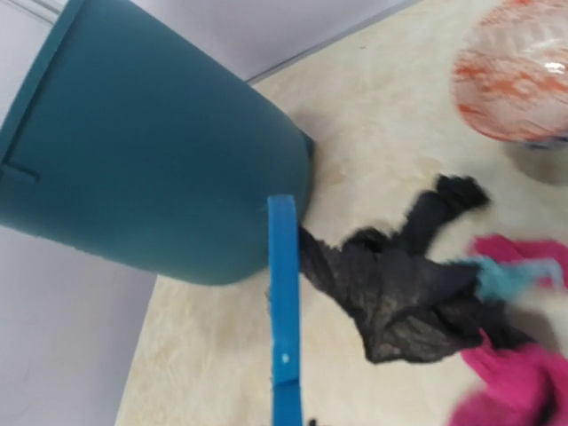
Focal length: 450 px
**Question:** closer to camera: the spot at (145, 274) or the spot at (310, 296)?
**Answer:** The spot at (310, 296)

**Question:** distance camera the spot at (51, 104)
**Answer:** 0.273 meters

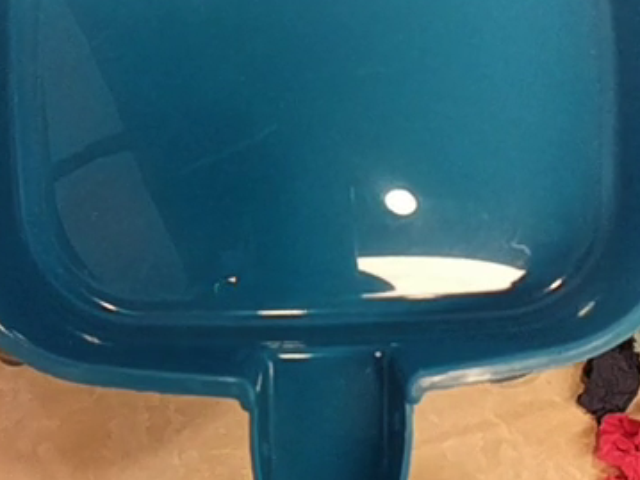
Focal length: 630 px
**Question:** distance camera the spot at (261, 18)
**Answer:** 0.101 meters

